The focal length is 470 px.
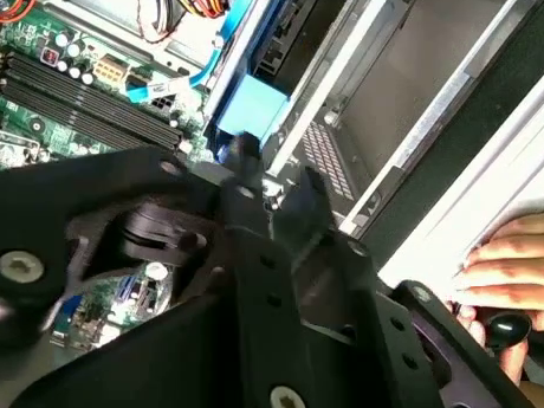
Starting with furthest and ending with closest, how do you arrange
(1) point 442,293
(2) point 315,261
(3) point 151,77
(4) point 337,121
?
(1) point 442,293 → (4) point 337,121 → (3) point 151,77 → (2) point 315,261

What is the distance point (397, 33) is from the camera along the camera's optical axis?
32.2 cm

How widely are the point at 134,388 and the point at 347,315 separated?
0.054 m

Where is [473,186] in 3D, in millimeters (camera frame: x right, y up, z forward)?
(169, 15, 404)

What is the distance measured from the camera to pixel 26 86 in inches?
12.49

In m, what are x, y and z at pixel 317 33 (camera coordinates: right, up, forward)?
(0.018, 0.067, 0.187)

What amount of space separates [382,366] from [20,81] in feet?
1.071

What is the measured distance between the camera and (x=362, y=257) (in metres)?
0.126

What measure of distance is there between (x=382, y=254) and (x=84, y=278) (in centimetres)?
15.0

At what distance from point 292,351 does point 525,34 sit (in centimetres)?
15.5

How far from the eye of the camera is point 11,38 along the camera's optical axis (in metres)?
0.306

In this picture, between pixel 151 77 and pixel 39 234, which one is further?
pixel 151 77

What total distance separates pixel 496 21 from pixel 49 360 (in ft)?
0.593

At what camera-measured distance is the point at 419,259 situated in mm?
440

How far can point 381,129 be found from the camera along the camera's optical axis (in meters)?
0.280

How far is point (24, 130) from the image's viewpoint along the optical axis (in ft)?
1.112

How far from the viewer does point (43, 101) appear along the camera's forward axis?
323 mm

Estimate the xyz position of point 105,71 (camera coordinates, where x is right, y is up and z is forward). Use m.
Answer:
(-0.113, 0.090, 0.311)

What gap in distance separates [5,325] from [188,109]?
0.946 feet

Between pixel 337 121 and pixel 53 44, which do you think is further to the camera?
pixel 337 121

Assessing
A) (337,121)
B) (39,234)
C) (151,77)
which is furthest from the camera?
(337,121)

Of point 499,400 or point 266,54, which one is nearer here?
point 499,400

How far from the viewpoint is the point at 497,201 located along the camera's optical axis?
413mm
